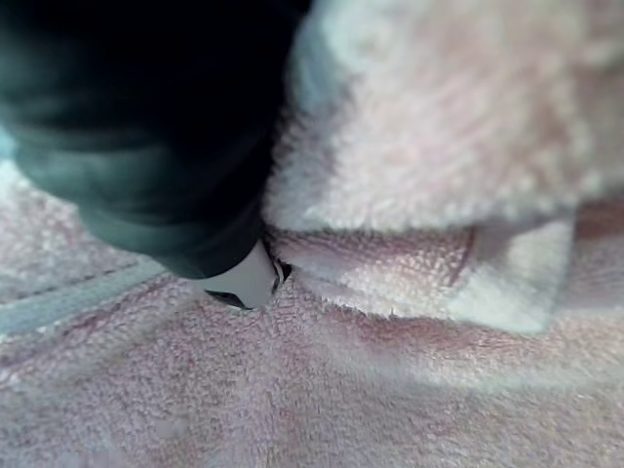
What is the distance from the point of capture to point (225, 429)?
4.30 inches

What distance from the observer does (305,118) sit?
6.6 cm

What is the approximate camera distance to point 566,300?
3.72 inches

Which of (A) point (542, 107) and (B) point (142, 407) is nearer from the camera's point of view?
(A) point (542, 107)

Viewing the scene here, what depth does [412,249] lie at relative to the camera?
8.7cm

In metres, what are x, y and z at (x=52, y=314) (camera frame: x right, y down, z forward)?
(-0.078, 0.021, 0.091)

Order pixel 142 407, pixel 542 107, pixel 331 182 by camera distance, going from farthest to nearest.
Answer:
pixel 142 407 → pixel 331 182 → pixel 542 107

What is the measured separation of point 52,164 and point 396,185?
0.07 meters

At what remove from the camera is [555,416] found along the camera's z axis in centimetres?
11.0

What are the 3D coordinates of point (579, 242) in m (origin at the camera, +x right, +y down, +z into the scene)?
(0.088, -0.001, 0.094)

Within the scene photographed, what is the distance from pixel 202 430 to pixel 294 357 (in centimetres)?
4.2

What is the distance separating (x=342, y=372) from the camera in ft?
0.39

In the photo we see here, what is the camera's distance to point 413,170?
68 mm

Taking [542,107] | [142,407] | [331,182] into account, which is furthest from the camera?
[142,407]

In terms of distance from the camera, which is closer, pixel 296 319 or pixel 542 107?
pixel 542 107

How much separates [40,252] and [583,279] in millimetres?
170

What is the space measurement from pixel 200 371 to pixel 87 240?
5.8 centimetres

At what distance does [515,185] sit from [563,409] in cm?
10.3

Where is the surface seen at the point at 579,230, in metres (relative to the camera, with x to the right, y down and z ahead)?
(0.088, -0.005, 0.093)

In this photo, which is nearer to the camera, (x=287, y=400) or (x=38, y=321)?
(x=38, y=321)

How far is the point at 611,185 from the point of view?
62 millimetres

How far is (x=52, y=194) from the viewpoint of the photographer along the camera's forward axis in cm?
6.1

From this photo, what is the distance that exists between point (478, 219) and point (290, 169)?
49 millimetres
